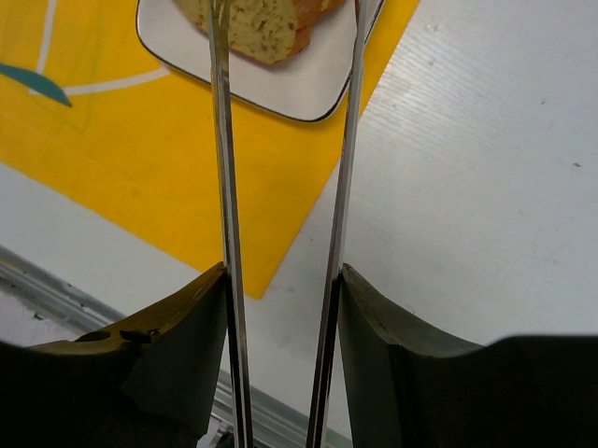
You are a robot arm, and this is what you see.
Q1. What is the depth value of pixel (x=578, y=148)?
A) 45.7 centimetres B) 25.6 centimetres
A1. B

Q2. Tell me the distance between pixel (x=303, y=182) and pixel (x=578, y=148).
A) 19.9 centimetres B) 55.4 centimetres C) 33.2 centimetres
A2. A

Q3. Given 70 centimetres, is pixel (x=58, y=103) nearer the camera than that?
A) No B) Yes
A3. B

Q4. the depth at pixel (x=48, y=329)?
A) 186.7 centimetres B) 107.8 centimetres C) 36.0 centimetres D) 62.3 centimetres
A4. C

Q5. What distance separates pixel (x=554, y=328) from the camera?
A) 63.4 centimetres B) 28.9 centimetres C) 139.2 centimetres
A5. B

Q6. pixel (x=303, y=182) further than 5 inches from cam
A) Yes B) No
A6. A

